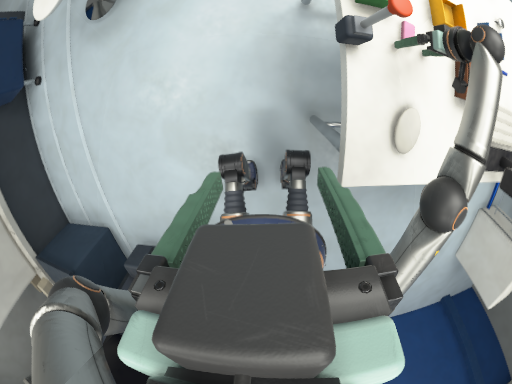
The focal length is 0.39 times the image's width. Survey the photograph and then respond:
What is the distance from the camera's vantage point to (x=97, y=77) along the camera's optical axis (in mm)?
1004

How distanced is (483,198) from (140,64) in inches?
134.93

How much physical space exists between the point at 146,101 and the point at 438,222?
1.488 m

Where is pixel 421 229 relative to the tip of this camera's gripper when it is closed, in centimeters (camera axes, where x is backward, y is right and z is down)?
(-7.4, 25.2, 7.1)

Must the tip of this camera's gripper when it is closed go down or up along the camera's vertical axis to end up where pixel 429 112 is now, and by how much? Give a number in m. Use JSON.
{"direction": "up", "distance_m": 0.203}

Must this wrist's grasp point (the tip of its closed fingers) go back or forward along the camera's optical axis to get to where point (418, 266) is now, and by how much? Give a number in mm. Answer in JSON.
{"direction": "forward", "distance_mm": 68}

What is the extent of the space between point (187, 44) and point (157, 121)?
53.9 cm

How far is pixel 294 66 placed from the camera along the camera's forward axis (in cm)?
96.8

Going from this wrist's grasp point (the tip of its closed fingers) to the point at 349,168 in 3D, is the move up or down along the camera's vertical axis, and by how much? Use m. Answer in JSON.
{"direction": "up", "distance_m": 0.049}

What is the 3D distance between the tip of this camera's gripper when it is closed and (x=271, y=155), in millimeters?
1107

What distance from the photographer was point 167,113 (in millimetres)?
1150

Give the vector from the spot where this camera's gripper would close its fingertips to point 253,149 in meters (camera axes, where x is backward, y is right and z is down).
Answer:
(-1.072, -0.027, -0.253)

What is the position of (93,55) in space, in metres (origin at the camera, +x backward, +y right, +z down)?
(-0.910, -1.219, -1.024)

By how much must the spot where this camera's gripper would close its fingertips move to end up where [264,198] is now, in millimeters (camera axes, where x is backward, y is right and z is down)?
(-1243, 48, 57)

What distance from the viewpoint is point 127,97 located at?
43.04 inches

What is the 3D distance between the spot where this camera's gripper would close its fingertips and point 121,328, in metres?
0.298

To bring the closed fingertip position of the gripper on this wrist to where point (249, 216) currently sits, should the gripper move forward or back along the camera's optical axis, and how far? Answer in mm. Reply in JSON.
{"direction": "forward", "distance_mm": 354}

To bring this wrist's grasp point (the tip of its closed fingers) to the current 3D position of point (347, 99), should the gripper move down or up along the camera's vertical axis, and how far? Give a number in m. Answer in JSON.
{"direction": "up", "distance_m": 0.200}

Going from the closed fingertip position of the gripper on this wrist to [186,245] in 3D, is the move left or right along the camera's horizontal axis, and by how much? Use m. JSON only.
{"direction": "left", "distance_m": 0.047}

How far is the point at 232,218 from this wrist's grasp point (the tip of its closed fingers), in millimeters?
381
